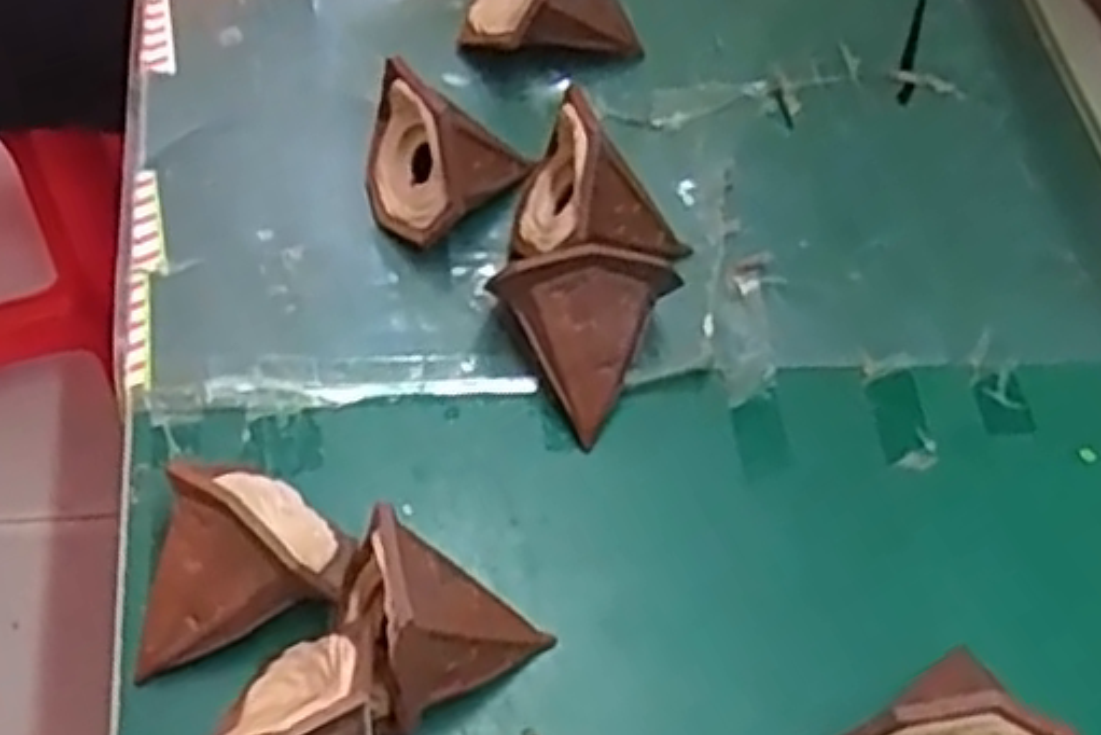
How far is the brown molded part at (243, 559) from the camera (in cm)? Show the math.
Opposite edges: (180, 461), (180, 667)
Real size ≈ 6.4 cm
Size in pixels = 667 − 461 = 206 px
Focal length ≈ 1290 px
Distance = focal length × real size / size in pixels = 1290 × 6.4 / 206 = 40.1 cm
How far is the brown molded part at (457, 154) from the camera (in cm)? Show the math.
Opposite edges: (386, 61), (528, 174)
Real size ≈ 6.8 cm
Size in pixels = √((528 − 386)² + (174 − 61)²) = 181 px
Distance = focal length × real size / size in pixels = 1290 × 6.8 / 181 = 48.5 cm
